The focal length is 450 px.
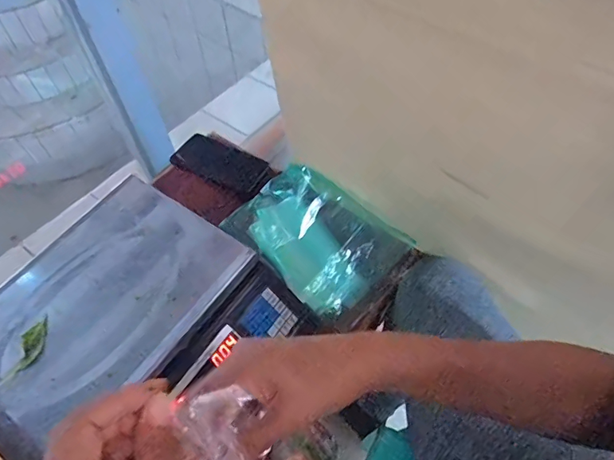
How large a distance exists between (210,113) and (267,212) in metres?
0.698

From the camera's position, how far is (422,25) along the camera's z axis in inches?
15.75

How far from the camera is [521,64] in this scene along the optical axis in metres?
0.365

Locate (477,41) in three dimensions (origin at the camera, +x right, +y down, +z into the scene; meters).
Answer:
(0.140, -0.155, 0.374)

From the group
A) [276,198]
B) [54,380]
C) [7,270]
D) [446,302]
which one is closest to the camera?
[54,380]

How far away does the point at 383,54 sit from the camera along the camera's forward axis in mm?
457

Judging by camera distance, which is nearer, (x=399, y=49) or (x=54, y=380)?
(x=399, y=49)

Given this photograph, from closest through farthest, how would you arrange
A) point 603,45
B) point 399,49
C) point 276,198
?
point 603,45, point 399,49, point 276,198

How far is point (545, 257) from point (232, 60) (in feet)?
5.910

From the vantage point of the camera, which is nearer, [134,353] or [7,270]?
[134,353]

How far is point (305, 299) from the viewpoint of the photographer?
2.073ft

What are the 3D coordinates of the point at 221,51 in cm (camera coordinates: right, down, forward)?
(-37.2, -78.0, 200.7)

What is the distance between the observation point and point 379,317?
0.637 meters

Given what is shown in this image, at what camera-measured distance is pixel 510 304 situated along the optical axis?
0.618 m

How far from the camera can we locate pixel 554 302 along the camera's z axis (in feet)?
1.832

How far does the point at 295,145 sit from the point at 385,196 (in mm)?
154

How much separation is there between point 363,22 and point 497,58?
136 millimetres

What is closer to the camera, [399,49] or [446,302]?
[399,49]

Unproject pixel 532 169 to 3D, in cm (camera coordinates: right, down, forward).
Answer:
(22.3, -6.0, 44.6)

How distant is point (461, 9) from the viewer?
1.178 ft

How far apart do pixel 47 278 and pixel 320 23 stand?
1.413 feet

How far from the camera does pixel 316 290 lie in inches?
24.65

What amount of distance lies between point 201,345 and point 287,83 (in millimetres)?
337
